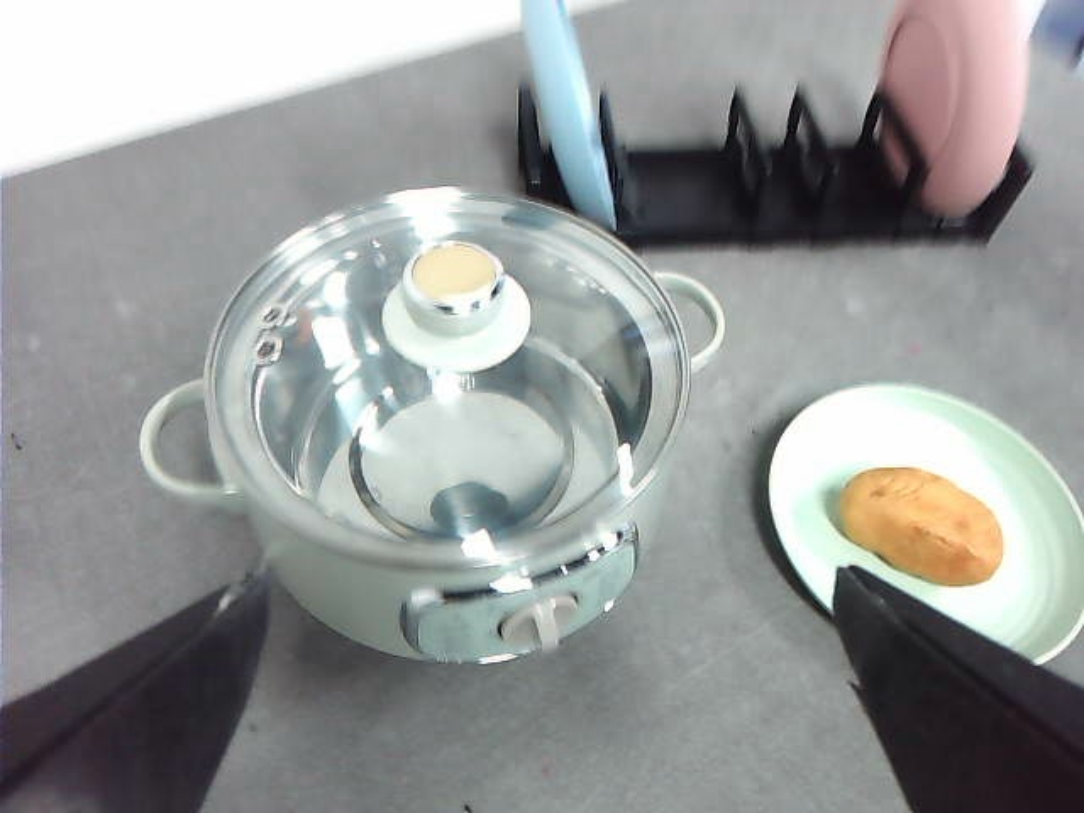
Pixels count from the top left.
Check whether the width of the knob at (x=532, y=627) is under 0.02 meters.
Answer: no
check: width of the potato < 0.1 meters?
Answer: yes
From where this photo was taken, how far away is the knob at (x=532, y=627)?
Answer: 0.360 meters
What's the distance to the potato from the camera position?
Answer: 0.450 meters
